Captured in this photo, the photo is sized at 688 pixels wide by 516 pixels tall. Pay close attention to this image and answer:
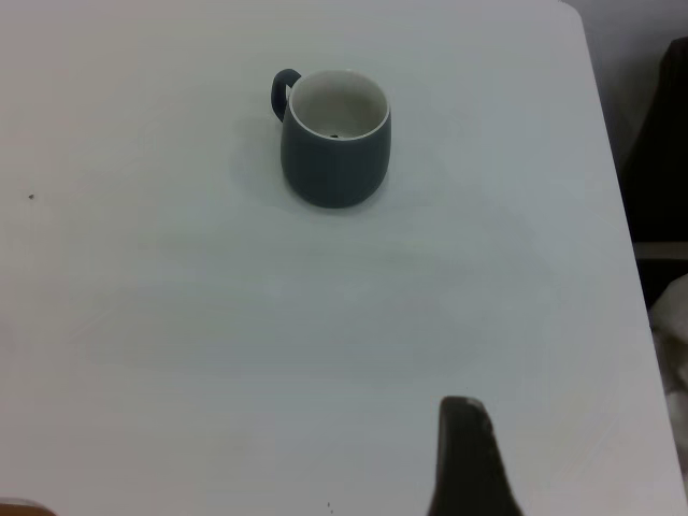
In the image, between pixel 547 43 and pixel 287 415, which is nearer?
pixel 287 415

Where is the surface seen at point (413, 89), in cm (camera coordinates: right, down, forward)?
(7.2, -16.6, 62.7)

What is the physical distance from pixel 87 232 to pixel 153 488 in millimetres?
209

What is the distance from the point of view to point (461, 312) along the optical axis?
1.704 ft

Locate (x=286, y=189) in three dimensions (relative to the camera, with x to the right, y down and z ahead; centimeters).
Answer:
(-4.4, -6.3, 56.1)

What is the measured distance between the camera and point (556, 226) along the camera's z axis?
0.566 metres

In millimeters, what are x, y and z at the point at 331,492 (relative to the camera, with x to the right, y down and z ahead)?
(-4, 156, 447)

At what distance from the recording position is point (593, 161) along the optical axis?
1.978ft

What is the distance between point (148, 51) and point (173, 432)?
36.4 cm

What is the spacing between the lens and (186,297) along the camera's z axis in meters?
0.506

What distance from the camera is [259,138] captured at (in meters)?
0.585

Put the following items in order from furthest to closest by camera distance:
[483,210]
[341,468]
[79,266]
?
[483,210] → [79,266] → [341,468]

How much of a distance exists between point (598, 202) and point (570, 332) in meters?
0.134

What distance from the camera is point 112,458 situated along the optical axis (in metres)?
0.446

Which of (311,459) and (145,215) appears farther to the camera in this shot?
(145,215)

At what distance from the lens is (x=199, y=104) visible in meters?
0.597

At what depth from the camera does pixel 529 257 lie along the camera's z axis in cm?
54.8

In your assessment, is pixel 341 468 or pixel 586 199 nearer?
pixel 341 468

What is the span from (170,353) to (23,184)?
0.646 feet

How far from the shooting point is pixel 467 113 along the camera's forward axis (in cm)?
61.9

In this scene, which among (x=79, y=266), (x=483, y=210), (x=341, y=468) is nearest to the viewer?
(x=341, y=468)

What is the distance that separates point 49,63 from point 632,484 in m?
0.597

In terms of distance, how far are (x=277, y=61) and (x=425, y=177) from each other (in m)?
0.186
